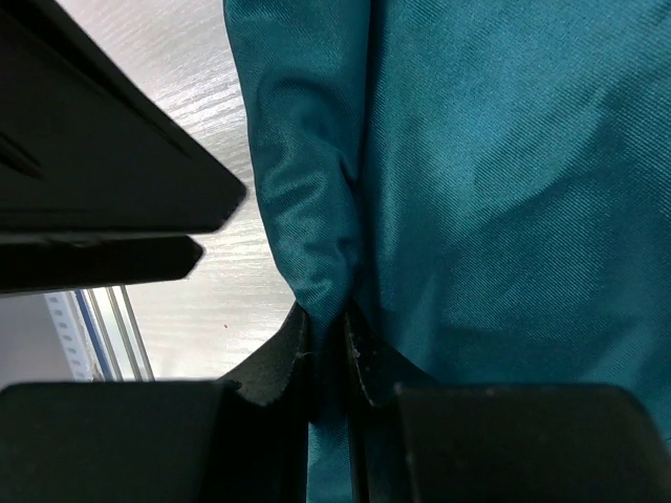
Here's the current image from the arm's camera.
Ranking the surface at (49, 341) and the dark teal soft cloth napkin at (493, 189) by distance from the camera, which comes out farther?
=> the surface at (49, 341)
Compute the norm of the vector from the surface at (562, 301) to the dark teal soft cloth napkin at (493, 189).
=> about 34 mm
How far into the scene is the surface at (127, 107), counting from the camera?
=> about 75 mm
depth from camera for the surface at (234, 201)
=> about 84 mm
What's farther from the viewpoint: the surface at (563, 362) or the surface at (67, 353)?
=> the surface at (67, 353)
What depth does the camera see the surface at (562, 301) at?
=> about 106 mm
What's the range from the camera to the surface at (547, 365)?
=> about 113 mm
